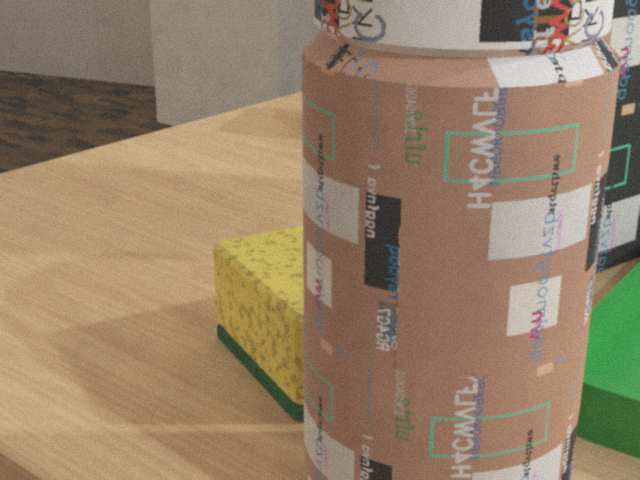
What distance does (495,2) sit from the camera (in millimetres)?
193

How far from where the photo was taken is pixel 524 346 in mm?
221

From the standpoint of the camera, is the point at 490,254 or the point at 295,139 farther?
the point at 295,139

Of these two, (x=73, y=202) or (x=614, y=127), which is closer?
(x=614, y=127)

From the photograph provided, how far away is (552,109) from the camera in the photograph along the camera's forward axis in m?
0.201

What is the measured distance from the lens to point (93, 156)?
0.584 meters

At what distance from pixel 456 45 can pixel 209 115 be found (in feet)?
10.566

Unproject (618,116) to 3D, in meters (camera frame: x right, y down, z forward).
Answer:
(0.122, -0.051, 0.401)

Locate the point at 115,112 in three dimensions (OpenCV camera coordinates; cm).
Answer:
(-77.4, -48.2, 369.6)

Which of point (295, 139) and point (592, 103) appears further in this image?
point (295, 139)

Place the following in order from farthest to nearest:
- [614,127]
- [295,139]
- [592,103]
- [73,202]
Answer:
[295,139]
[73,202]
[614,127]
[592,103]

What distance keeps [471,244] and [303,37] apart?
300.4 cm

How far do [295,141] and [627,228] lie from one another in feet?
0.803

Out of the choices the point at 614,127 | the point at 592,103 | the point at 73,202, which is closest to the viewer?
the point at 592,103

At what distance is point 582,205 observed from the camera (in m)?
0.217

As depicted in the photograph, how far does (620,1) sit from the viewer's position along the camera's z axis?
0.379 metres

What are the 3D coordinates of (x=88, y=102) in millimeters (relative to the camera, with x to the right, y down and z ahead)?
(-909, -540, 3836)

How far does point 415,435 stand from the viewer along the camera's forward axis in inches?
9.00

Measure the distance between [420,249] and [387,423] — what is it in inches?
1.81

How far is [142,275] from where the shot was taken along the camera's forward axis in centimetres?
42.5

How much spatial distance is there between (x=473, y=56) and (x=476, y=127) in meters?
0.014

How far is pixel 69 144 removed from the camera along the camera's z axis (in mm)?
3306

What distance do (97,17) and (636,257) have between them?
3.907 meters
